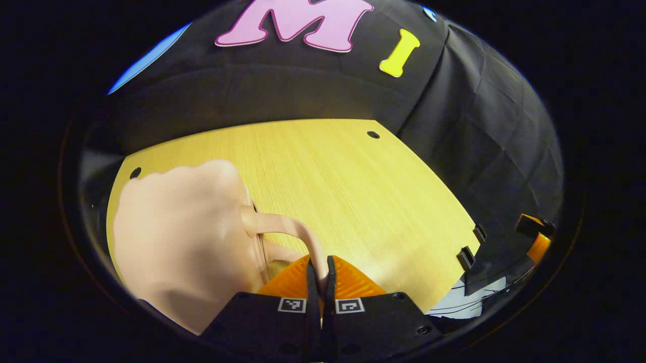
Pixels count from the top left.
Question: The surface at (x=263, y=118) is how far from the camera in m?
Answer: 0.426

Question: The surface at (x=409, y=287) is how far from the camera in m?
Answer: 0.211

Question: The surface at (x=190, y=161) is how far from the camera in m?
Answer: 0.292

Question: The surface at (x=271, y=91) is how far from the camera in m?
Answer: 0.349

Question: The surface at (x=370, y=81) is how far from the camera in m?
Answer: 0.432

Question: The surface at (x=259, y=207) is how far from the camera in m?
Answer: 0.274

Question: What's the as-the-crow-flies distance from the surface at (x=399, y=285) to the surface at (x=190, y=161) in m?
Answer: 0.543

